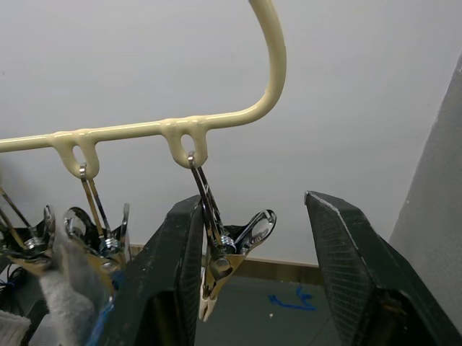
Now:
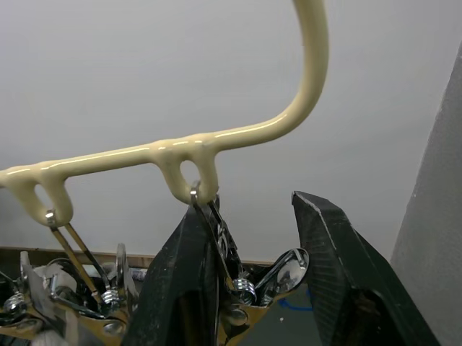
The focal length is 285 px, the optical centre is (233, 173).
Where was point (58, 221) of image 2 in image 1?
moved
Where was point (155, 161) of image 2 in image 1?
moved
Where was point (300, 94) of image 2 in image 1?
moved
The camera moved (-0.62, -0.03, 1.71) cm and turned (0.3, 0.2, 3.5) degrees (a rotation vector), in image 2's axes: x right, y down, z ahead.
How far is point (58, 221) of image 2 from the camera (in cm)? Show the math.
Same point in image 1: it moved, so can't triangulate
Depth by eye ~ 8.6 cm
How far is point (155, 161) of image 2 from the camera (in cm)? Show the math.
Same point in image 1: it moved, so can't triangulate
Depth by eye ~ 7.7 cm
